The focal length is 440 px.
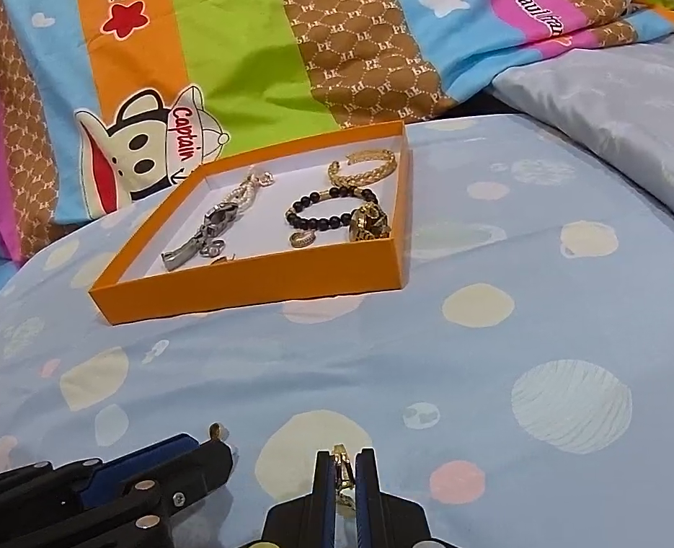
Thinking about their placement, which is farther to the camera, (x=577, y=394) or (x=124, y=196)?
(x=124, y=196)

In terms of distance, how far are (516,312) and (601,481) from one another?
92mm

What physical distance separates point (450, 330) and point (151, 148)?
1.580 feet

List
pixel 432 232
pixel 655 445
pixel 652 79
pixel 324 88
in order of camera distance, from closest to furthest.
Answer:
pixel 655 445 < pixel 432 232 < pixel 652 79 < pixel 324 88

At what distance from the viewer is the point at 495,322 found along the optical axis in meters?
0.195

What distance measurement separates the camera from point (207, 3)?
1.717ft

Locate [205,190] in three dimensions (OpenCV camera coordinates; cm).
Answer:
(-13.1, -8.7, 43.2)

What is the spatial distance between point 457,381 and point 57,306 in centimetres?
34.8

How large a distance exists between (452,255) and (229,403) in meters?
0.143

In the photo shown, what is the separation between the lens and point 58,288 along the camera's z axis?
376mm

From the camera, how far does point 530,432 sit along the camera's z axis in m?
0.145

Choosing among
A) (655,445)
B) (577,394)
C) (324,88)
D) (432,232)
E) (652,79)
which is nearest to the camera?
(655,445)

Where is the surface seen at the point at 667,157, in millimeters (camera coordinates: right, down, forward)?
(213, -88, 229)

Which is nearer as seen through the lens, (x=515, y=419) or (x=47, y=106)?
(x=515, y=419)

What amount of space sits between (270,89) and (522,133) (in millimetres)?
321

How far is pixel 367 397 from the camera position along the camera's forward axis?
0.589ft

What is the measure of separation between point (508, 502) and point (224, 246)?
0.264 metres

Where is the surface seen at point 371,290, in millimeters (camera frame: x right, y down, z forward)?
(18, 9, 236)

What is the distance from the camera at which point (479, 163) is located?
1.116 ft

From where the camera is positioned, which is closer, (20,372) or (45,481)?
(45,481)

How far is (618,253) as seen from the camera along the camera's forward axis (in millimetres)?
212

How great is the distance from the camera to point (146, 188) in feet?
1.738

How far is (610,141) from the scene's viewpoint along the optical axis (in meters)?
0.277
